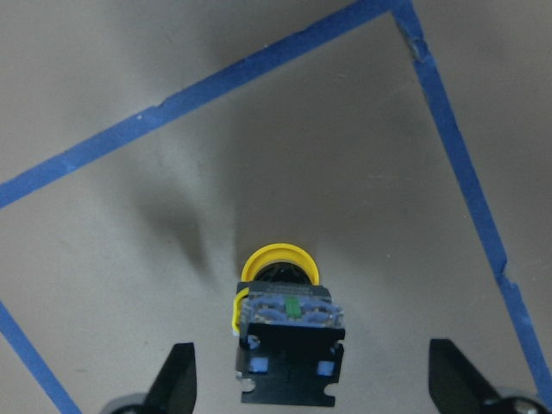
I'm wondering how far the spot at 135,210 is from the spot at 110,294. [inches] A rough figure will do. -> About 2 in, straight-line.
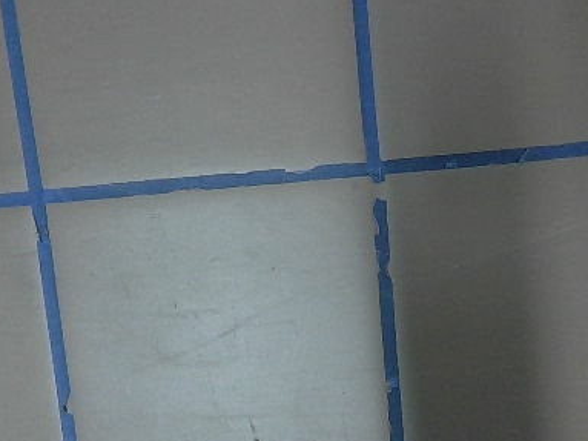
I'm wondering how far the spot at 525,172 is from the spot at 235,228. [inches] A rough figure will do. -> About 8 in, straight-line.
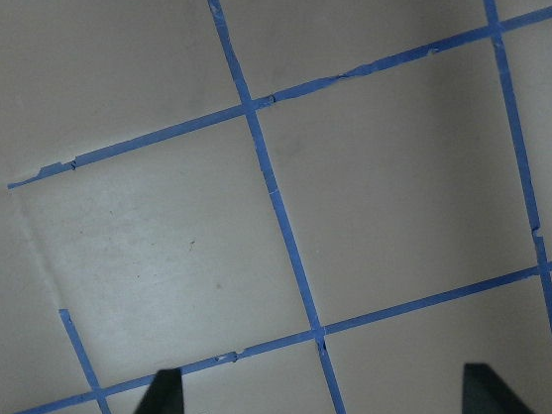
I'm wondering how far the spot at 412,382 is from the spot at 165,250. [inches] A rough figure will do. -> About 12 in, straight-line.
